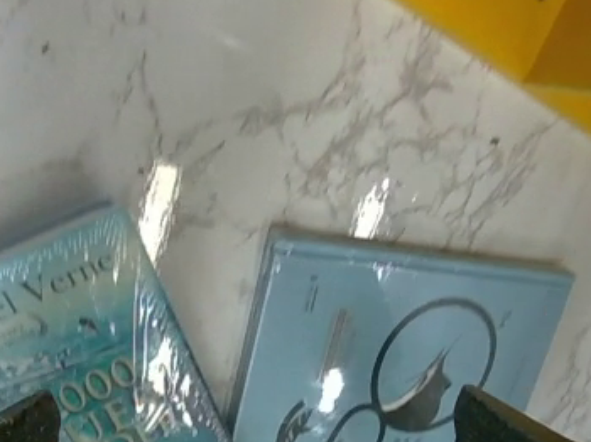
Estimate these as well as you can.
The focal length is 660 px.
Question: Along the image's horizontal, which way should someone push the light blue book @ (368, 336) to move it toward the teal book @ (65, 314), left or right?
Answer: Left

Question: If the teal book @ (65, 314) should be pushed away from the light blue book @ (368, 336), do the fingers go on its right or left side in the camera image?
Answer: Right

